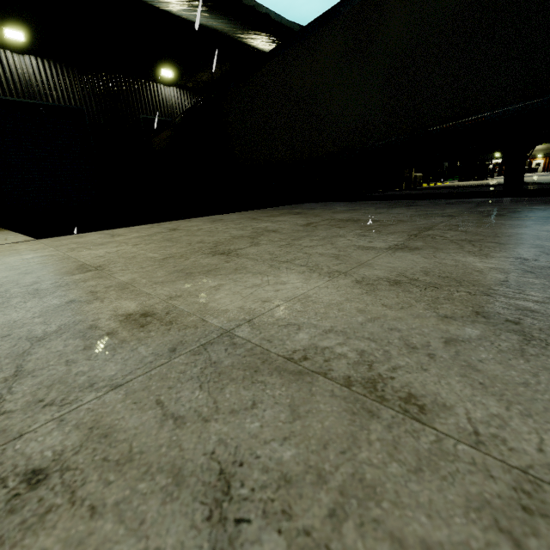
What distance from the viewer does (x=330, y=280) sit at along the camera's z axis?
117 centimetres

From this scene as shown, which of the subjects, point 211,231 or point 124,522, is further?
point 211,231

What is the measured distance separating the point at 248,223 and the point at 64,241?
2.07 metres

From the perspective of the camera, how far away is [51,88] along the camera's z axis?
9453mm

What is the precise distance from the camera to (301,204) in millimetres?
6340

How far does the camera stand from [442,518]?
0.33 meters

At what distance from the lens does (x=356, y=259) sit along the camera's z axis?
4.80ft

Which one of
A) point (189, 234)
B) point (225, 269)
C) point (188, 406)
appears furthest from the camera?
point (189, 234)

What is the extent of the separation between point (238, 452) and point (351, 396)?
23cm

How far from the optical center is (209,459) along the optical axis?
0.42 metres

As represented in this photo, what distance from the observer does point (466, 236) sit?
6.00 ft

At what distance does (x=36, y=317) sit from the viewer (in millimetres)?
1007

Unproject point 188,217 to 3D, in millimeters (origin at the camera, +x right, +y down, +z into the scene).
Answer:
(-3678, -2434, 11711)

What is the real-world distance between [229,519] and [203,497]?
5 cm

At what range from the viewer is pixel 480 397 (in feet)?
1.65

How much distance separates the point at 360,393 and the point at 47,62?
1389 cm

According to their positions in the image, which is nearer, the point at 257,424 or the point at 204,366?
the point at 257,424

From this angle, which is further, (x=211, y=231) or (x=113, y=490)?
(x=211, y=231)

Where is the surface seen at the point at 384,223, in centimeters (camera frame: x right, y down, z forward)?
(105, -49, 263)

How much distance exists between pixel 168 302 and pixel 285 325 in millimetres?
501

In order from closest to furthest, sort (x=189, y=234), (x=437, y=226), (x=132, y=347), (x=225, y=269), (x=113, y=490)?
(x=113, y=490), (x=132, y=347), (x=225, y=269), (x=437, y=226), (x=189, y=234)

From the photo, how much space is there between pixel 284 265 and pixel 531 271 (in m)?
1.04

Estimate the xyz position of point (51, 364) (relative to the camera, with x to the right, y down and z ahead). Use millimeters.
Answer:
(-572, 229, 702)
